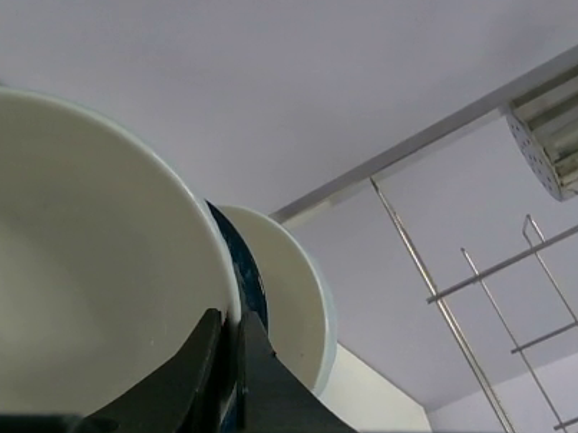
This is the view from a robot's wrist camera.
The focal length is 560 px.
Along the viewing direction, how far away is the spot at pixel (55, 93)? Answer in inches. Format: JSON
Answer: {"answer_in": 15.2}
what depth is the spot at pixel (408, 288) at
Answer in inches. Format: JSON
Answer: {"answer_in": 26.5}
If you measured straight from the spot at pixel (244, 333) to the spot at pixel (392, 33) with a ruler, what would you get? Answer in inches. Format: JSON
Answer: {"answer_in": 13.8}
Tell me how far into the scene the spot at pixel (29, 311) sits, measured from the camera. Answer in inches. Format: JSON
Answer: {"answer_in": 6.2}
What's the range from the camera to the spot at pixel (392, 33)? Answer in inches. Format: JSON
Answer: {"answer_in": 16.6}
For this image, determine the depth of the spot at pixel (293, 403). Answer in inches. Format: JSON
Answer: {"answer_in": 3.3}
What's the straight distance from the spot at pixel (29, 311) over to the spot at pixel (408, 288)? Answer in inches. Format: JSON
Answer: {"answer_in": 22.2}
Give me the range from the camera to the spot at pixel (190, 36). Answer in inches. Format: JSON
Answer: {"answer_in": 15.2}
